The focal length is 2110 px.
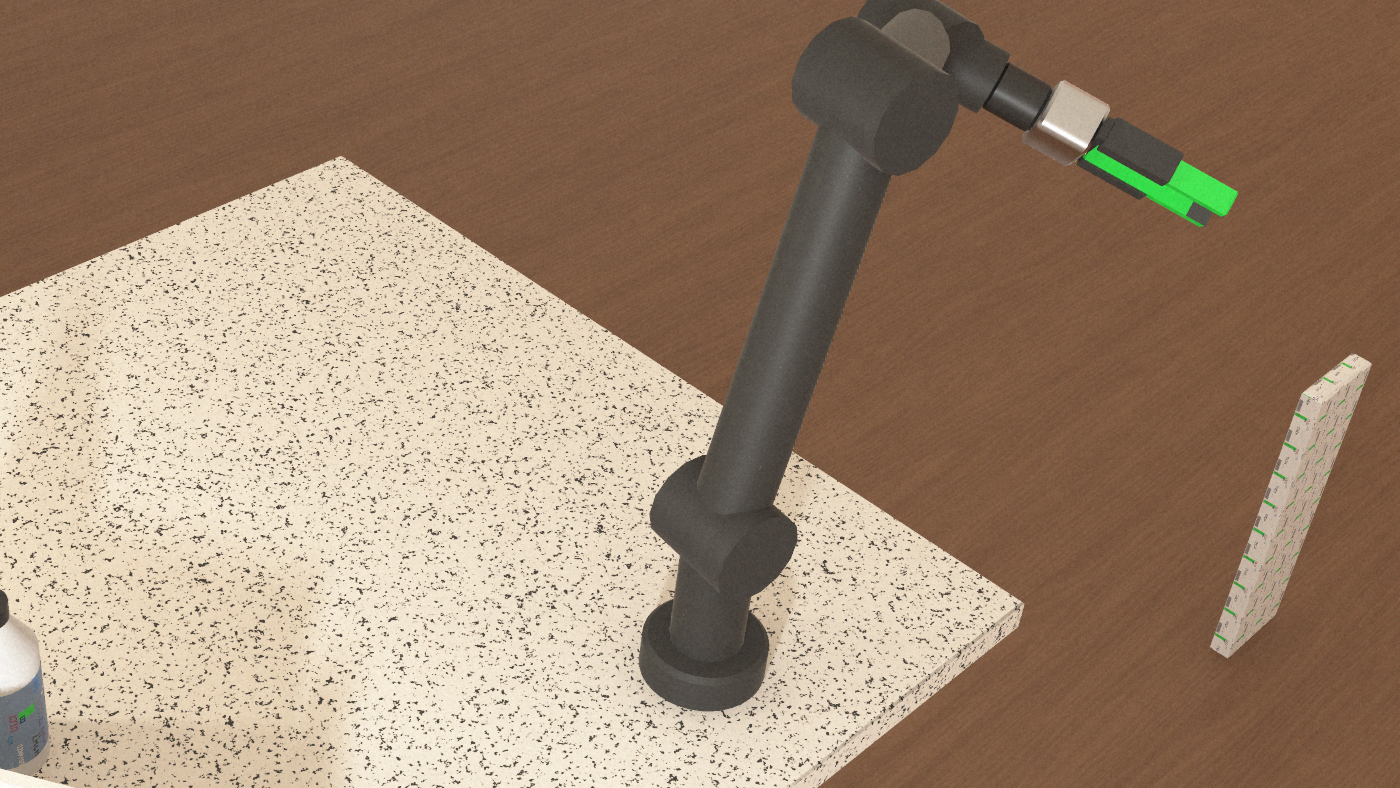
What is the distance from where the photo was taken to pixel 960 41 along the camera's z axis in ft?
5.51

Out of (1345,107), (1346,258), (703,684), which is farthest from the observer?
(1345,107)

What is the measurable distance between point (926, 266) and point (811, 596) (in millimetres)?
2111

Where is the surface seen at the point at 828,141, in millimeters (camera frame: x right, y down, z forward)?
(81, -160, 1337)

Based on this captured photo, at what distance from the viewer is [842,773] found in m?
2.76

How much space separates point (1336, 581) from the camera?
3.17m

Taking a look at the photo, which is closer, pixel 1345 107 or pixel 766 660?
pixel 766 660

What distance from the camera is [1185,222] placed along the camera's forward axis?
154.73 inches

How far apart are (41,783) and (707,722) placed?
48.4 cm

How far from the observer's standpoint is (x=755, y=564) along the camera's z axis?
4.858 feet

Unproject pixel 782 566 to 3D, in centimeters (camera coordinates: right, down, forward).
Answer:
(5.9, 12.3, 150.5)

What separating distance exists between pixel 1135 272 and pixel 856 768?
136.2 centimetres

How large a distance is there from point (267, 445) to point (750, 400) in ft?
1.64

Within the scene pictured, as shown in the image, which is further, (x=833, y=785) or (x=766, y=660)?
(x=833, y=785)

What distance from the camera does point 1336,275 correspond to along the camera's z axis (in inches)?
151.29

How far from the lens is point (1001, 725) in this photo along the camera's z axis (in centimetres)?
285.6

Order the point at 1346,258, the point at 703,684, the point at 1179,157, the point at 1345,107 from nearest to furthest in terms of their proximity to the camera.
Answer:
the point at 703,684, the point at 1179,157, the point at 1346,258, the point at 1345,107

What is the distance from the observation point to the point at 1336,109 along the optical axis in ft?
14.25

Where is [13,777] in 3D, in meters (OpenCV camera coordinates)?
(-0.418, 0.234, 1.284)

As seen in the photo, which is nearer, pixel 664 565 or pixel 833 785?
pixel 664 565

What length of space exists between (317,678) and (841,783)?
1.32m

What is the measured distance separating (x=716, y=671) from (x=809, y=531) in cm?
22.1

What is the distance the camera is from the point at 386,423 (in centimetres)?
177.5
